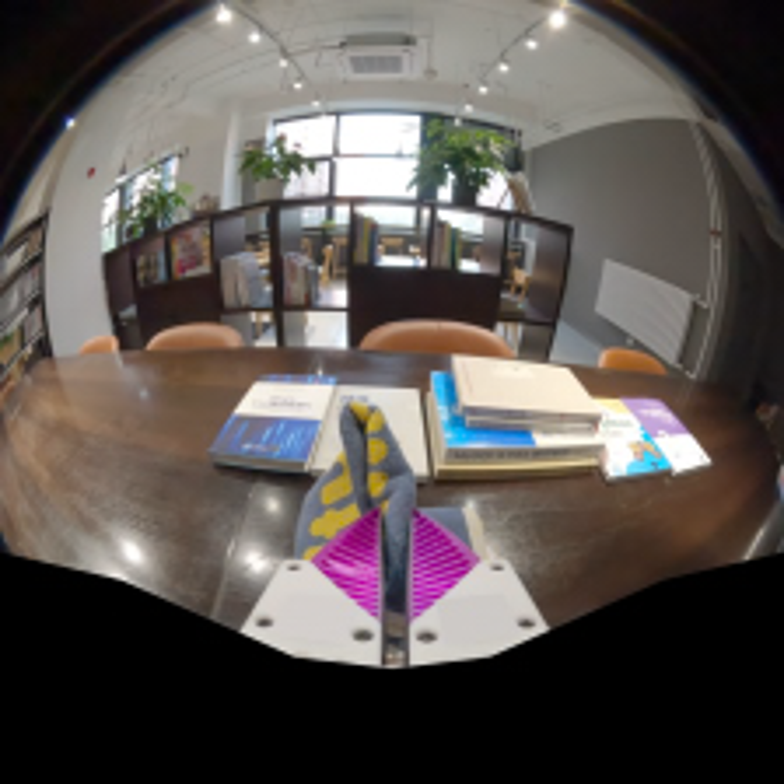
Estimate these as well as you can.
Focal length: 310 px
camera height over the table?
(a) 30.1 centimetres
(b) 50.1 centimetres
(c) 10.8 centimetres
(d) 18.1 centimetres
a

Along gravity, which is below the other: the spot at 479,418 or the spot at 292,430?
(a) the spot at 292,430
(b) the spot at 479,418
a

